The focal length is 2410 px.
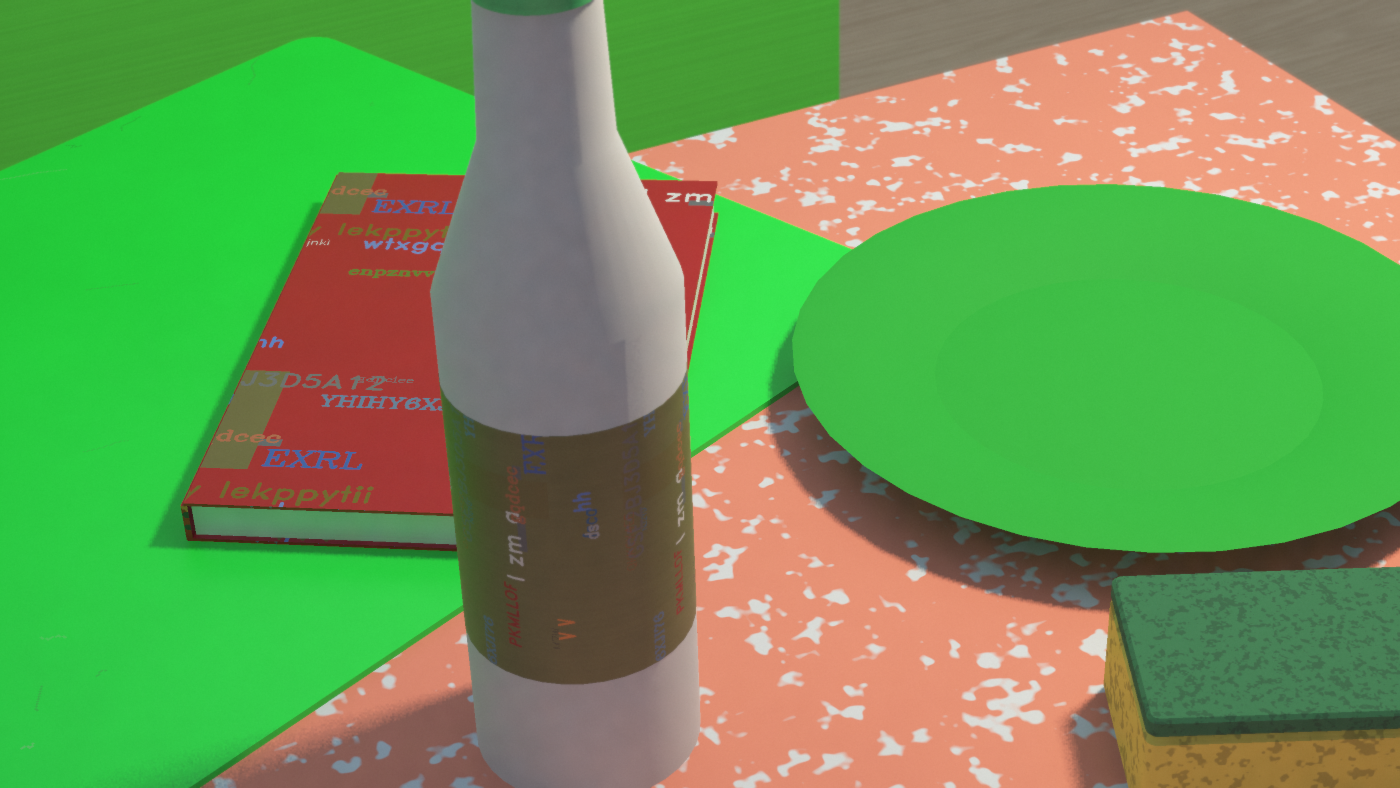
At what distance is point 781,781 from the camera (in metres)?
0.627

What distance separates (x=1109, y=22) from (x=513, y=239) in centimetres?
209.6

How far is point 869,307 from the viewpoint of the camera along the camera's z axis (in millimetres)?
793

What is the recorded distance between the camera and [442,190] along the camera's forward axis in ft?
2.834

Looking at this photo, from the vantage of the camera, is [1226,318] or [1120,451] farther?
[1226,318]

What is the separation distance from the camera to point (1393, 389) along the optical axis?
0.746 m

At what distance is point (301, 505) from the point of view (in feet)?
2.319

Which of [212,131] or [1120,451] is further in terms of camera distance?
[212,131]

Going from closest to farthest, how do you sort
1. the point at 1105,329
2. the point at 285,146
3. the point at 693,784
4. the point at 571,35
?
the point at 571,35 → the point at 693,784 → the point at 1105,329 → the point at 285,146

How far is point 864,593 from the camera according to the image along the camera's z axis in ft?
2.267

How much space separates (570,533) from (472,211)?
8.2 centimetres

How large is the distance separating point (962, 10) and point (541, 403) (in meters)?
2.098

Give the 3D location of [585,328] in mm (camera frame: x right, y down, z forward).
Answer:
(-26, -15, 546)

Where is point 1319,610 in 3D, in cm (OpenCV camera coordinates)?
(15.9, 5.6, 62.0)

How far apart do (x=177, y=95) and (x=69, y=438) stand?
24.1 centimetres

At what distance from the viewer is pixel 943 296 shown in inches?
31.69

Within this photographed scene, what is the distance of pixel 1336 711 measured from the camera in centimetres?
58.7
